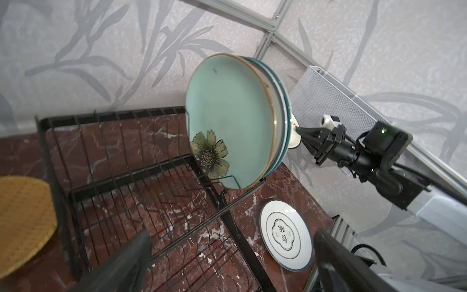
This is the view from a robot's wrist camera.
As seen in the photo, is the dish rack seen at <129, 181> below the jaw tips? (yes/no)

No

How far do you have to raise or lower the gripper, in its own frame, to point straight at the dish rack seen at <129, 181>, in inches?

6.9 inches down

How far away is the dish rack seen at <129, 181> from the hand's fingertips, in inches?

16.3 inches

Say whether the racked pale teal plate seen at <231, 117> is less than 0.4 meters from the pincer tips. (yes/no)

Yes

